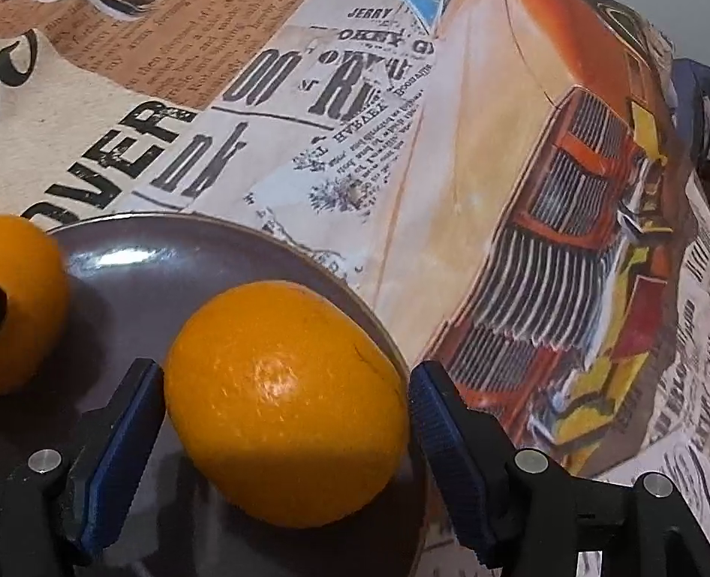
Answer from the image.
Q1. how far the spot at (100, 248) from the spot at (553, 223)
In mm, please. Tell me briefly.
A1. About 203 millimetres.

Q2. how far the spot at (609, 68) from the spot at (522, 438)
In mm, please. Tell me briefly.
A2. About 258 millimetres.

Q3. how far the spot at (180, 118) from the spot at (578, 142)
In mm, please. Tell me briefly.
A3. About 225 millimetres.

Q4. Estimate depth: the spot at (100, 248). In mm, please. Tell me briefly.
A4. The spot at (100, 248) sits about 167 millimetres away.

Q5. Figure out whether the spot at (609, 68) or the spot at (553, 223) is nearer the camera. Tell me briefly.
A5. It looks like the spot at (553, 223) is nearer.

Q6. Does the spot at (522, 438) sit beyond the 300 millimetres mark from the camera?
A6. no

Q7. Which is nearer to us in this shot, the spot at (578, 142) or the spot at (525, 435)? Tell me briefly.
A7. Pretty sure it's the spot at (525, 435).

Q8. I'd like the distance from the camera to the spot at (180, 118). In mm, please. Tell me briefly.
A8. Depth: 240 millimetres.

